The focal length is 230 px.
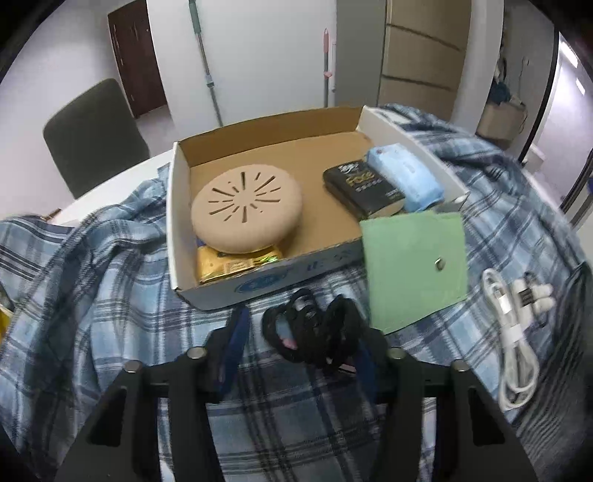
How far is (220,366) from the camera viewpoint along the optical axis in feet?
0.24

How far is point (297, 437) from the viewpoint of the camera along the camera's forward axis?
9.9cm

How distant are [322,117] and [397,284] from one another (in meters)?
0.22

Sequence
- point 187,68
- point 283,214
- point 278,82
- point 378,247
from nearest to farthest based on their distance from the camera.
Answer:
point 378,247 → point 283,214 → point 187,68 → point 278,82

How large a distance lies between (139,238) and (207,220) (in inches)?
3.10

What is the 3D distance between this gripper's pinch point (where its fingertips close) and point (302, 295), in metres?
0.02

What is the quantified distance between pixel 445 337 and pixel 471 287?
55 millimetres

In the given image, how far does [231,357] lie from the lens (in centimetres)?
8.4

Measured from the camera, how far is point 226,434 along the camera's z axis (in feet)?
0.32

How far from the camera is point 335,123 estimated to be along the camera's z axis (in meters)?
0.26

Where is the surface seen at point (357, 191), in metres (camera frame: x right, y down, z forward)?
(0.051, -0.049, 0.179)

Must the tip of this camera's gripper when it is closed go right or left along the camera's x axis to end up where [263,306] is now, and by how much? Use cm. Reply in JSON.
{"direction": "left", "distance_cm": 2.2}

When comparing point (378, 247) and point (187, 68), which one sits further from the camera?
point (187, 68)

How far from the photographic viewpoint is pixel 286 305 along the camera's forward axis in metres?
0.14

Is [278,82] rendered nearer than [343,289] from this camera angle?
No

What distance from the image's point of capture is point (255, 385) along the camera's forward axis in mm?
118

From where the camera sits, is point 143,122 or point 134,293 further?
point 143,122

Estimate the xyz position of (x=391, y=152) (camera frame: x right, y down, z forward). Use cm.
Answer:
(9.4, -9.7, 19.7)

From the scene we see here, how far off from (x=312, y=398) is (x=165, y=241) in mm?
174

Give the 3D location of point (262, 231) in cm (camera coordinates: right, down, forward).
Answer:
(-2.0, -1.1, 13.7)

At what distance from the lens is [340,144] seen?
256mm

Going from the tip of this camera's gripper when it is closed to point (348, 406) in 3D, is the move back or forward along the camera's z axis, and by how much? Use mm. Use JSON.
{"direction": "back", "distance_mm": 22}

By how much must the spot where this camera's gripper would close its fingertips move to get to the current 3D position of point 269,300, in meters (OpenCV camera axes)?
(-0.018, -0.001, 0.021)

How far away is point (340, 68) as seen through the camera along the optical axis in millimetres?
948

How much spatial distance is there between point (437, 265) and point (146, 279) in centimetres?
22.1

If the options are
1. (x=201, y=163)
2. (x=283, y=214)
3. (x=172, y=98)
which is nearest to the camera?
(x=283, y=214)

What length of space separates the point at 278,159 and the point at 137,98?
3938 mm
